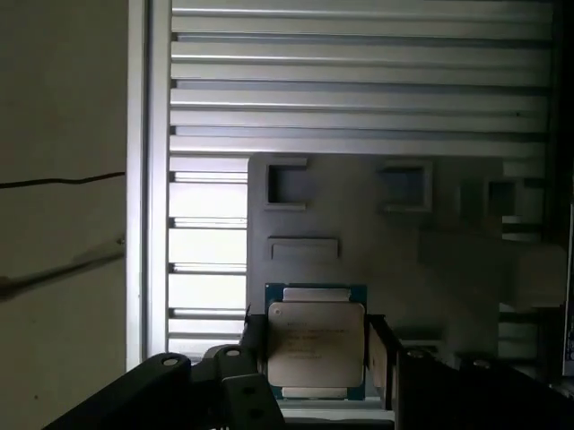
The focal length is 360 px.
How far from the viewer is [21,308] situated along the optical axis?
113.0 cm

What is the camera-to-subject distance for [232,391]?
91 millimetres

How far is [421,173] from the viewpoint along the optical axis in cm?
26.6

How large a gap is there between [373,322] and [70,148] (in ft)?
4.066

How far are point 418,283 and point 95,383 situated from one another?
1233mm

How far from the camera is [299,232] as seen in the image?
299 millimetres

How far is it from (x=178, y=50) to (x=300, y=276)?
8.58 inches

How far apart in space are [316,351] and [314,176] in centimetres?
17.2

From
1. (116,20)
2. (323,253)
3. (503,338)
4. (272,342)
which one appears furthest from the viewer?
(116,20)

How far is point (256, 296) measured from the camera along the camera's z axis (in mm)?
300

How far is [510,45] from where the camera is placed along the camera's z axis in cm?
30.0

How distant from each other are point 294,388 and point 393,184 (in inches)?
7.74

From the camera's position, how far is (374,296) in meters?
0.302

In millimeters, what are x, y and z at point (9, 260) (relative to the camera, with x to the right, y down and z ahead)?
(-888, 131, 1117)

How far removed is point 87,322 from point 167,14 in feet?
3.686

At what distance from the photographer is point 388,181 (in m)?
0.299

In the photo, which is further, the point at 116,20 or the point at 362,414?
the point at 116,20

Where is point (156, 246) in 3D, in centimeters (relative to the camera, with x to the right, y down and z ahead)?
(-11.4, 2.4, 30.6)

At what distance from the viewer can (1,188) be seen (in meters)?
1.081

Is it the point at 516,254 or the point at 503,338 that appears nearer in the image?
the point at 516,254

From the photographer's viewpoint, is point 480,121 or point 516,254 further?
point 480,121

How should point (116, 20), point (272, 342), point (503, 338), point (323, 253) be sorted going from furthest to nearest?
point (116, 20) → point (503, 338) → point (323, 253) → point (272, 342)

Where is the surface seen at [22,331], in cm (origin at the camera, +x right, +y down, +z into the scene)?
(-85.9, 36.2, 113.6)
